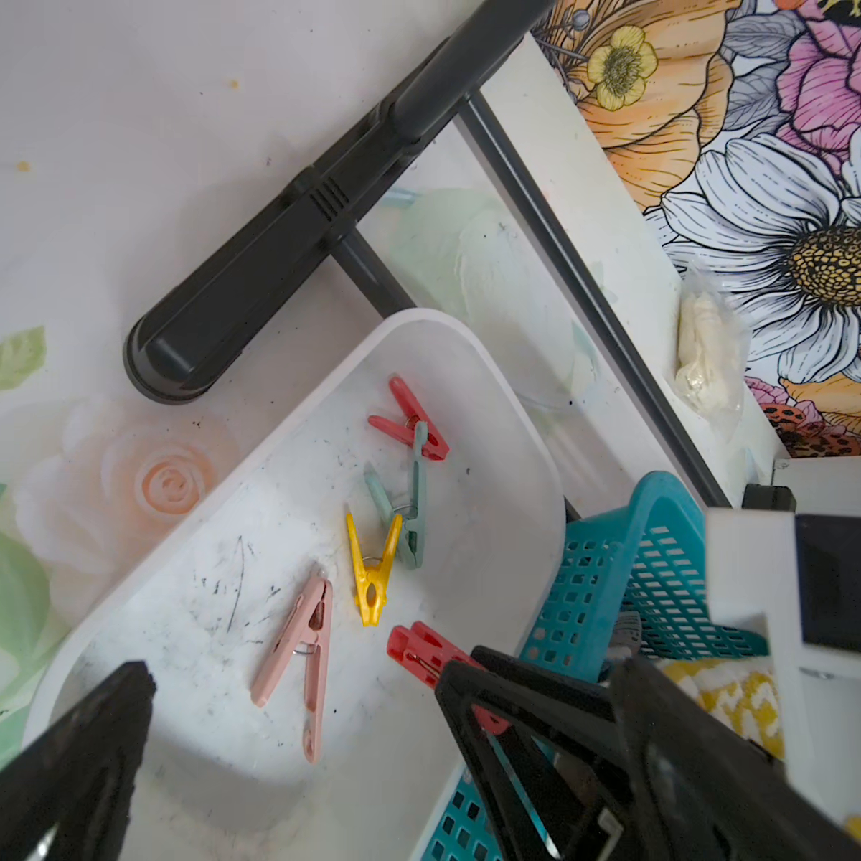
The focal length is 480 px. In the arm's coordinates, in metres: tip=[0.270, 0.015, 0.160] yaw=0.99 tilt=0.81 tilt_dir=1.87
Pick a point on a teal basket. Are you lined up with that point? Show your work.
Teal basket: at (631, 551)
Spot straight below the gripper: (205, 571)
Offset right in the picture ≈ 0.179 m
Offset up in the picture ≈ 0.005 m
Picture right, in the arm's axes = (cos(yaw), sin(yaw)) = (cos(0.99), sin(0.99)) = (0.549, 0.836)
Picture up, in the arm's axes = (-sin(yaw), cos(yaw)) = (-0.836, 0.549)
Move = offset right × picture right + offset up × picture up = 0.179 × (0.549, 0.836) + 0.005 × (-0.836, 0.549) = (0.094, 0.152) m
Target = tip + move = (0.270, 0.015) + (0.094, 0.152) = (0.364, 0.167) m
Distance to move = √(0.094² + 0.152²) = 0.179 m
Lined up (within 0.02 m)? 0.179 ≥ 0.02, so no
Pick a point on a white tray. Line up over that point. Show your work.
White tray: at (234, 796)
Spot straight below the gripper: (205, 571)
Offset right in the picture ≈ 0.017 m
Offset up in the picture ≈ -0.094 m
Picture right, in the arm's axes = (cos(yaw), sin(yaw)) = (cos(0.99), sin(0.99)) = (0.549, 0.836)
Picture up, in the arm's axes = (-sin(yaw), cos(yaw)) = (-0.836, 0.549)
Move = offset right × picture right + offset up × picture up = 0.017 × (0.549, 0.836) + (-0.094) × (-0.836, 0.549) = (0.088, -0.037) m
Target = tip + move = (0.270, 0.015) + (0.088, -0.037) = (0.358, -0.022) m
Distance to move = √(0.088² + (-0.037)²) = 0.095 m
Already lined up (within 0.02 m)? 0.095 ≥ 0.02, so no
